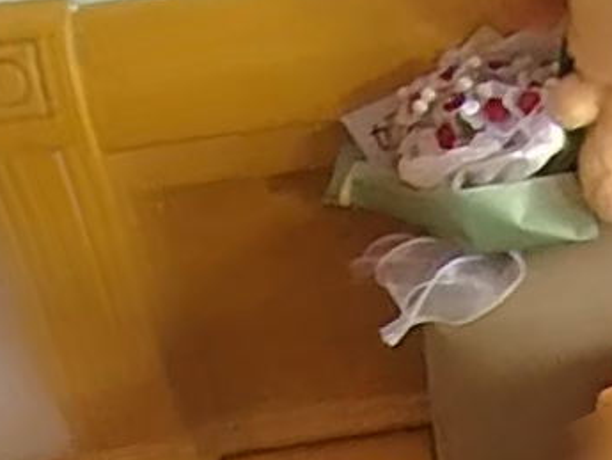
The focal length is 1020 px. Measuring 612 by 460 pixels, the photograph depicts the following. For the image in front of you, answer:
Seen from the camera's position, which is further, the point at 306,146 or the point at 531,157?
the point at 306,146

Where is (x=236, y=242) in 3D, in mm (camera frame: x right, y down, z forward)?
(-55, 10, 839)

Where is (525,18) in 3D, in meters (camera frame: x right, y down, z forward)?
(0.151, -0.146, 0.691)

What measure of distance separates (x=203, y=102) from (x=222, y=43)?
0.047m

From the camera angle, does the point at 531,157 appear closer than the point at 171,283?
Yes

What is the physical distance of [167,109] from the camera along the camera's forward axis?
75.4cm

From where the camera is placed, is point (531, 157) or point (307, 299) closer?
point (531, 157)

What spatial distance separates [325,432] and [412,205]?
1.089 feet

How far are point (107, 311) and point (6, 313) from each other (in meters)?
0.096

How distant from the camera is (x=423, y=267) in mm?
706

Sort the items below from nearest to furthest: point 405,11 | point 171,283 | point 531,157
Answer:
point 531,157 → point 405,11 → point 171,283

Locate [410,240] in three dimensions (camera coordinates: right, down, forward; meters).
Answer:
(0.074, 0.007, 0.712)

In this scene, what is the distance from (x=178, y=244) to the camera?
847mm

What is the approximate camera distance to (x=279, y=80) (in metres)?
0.758

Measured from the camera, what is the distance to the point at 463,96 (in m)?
0.661

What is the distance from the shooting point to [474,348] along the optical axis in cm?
70.1

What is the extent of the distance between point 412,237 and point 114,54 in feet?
0.798

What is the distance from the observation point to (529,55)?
0.699 metres

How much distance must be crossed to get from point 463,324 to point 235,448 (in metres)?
0.355

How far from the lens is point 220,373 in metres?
0.950

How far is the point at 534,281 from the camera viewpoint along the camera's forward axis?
679 millimetres

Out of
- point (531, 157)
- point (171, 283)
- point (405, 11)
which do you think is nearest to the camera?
point (531, 157)

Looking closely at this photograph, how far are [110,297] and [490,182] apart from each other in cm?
38.7
